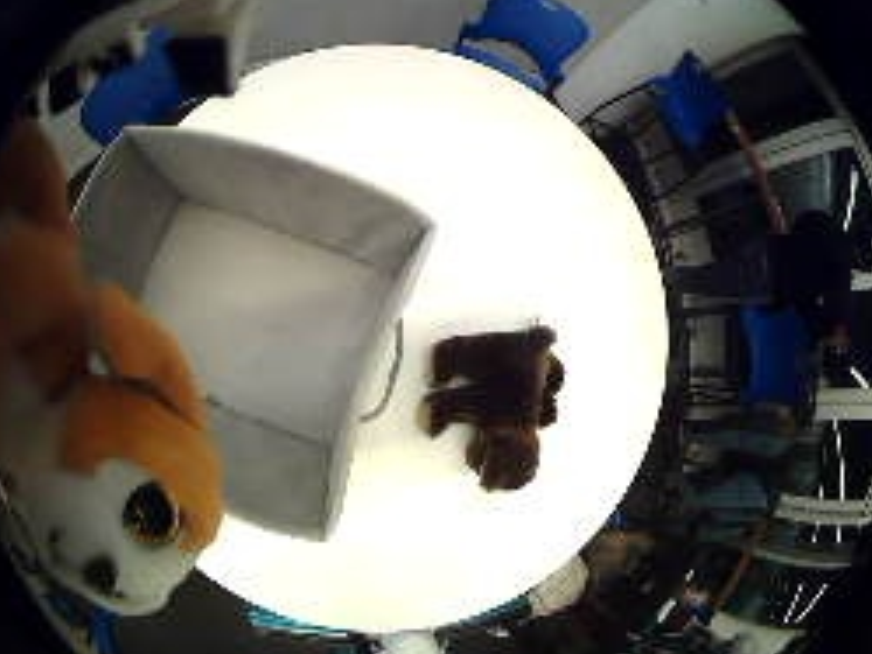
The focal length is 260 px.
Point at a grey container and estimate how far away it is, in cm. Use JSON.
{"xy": [306, 253], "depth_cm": 28.5}
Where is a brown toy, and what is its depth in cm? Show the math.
Pixel: (513, 375)
Edges: (493, 333), (493, 487)
Size in the image = 487 − 333 = 154 px
Physical size ≈ 16.8 cm
Depth = focal length × physical size / size in the image = 260 × 16.8 / 154 = 28.4 cm
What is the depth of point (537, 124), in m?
0.416
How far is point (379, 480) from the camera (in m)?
0.302
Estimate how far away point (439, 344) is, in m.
0.299
